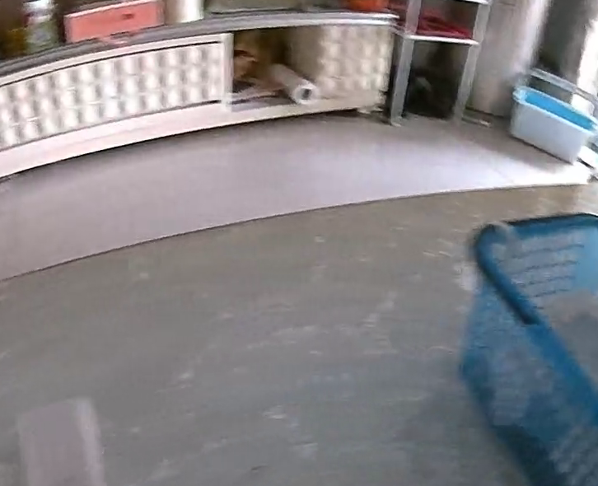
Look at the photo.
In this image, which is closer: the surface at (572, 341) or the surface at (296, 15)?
The surface at (572, 341) is closer to the camera.

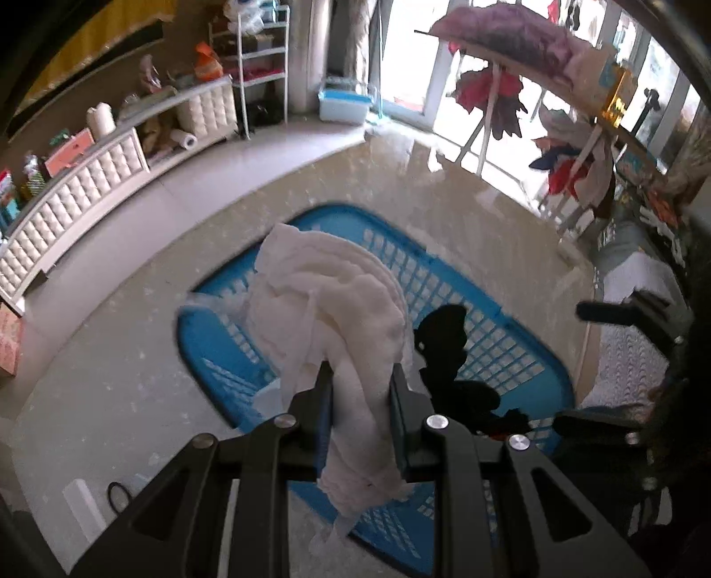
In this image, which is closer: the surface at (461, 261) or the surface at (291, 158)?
The surface at (461, 261) is closer to the camera.

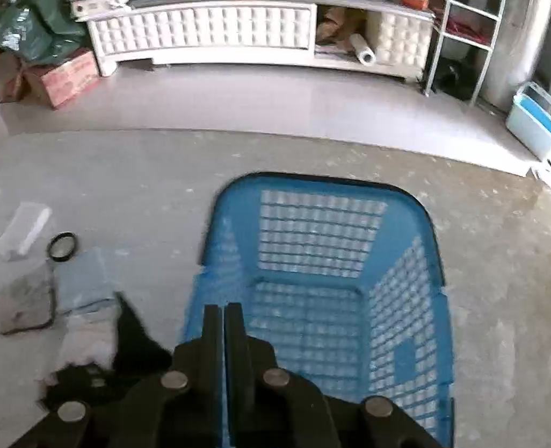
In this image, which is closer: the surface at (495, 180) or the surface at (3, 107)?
The surface at (495, 180) is closer to the camera.

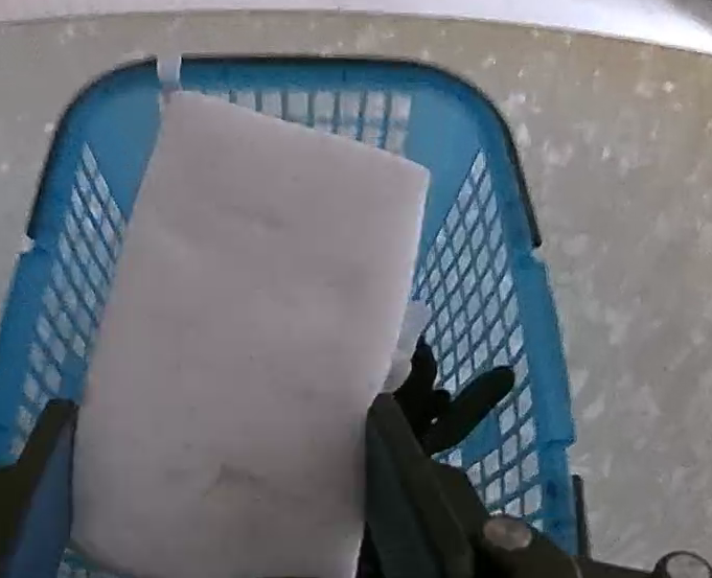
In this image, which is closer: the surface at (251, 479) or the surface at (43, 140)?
The surface at (251, 479) is closer to the camera.

